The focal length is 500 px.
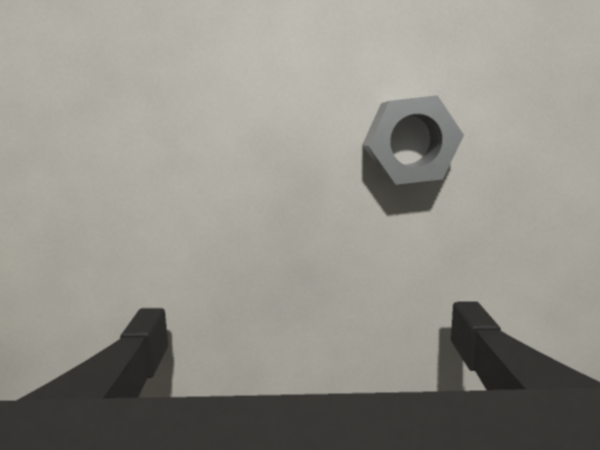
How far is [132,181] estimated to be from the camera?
6.59 inches

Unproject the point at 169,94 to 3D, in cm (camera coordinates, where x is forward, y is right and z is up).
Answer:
(16.3, -4.2, 4.2)

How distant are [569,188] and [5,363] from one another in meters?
0.206

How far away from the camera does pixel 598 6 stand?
0.162 metres

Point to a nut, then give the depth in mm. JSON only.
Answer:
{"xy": [437, 147], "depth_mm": 158}

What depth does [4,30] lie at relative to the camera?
0.158 meters

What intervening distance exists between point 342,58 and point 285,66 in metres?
0.019

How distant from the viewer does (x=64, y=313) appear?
175 millimetres

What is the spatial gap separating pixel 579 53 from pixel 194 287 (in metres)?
0.150

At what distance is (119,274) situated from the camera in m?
0.173

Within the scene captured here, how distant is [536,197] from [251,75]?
0.345 feet

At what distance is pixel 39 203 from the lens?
0.551 ft

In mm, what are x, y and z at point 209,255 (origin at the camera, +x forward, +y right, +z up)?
(173, -31, -10)

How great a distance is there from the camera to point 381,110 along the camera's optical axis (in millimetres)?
158

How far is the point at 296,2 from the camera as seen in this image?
0.159m
